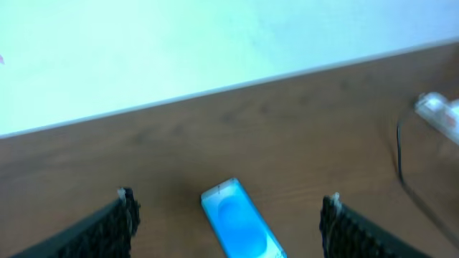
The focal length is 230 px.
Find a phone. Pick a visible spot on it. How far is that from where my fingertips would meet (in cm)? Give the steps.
Where the fingertips would meet: pixel (229, 211), depth ≈ 9.5 cm
Phone: pixel (242, 232), depth ≈ 35.4 cm
Forward = object depth − fingertip depth = 35.4 − 9.5 = 25.9 cm
Right of the fingertips ≈ 1.8 cm
Down from the fingertips ≈ 12.4 cm
Distance = √(forward² + right² + down²) = √(25.9² + 1.8² + 12.4²) = 28.8 cm
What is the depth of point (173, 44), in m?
0.476
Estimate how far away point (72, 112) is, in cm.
50.4
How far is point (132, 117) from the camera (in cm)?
53.1
